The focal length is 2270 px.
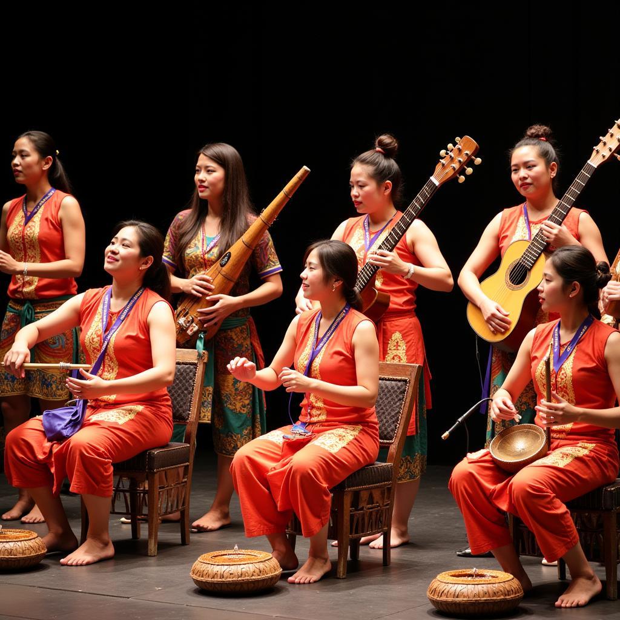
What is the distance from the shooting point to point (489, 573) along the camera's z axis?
6934 mm

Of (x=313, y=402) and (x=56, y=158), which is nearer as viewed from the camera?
(x=313, y=402)

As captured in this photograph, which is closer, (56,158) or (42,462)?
(42,462)

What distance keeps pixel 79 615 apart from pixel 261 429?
3379 millimetres

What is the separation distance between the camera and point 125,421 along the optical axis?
8422 mm

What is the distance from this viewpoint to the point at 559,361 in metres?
7.46

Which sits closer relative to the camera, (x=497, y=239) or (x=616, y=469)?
(x=616, y=469)

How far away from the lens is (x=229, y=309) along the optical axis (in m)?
9.70

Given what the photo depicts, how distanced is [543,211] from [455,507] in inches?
103

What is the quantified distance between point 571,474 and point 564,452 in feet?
0.57

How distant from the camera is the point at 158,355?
8.46 metres

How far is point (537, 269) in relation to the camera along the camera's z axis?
8.42 m

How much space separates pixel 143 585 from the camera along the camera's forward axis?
764 cm

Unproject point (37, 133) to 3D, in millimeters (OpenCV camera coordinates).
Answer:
(-1244, -807, 10398)

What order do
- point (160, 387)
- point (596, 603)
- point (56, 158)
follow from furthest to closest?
1. point (56, 158)
2. point (160, 387)
3. point (596, 603)

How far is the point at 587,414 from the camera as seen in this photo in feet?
23.4

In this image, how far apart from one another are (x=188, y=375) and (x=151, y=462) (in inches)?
37.2

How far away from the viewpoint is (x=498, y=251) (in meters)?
9.09

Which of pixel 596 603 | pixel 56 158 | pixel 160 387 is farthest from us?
pixel 56 158

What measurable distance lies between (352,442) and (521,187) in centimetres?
135

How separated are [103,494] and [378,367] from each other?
3.62ft

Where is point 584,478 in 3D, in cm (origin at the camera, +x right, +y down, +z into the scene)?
(86, 53, 713)

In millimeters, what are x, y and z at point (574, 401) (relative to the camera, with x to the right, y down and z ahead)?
(862, 297, 7402)
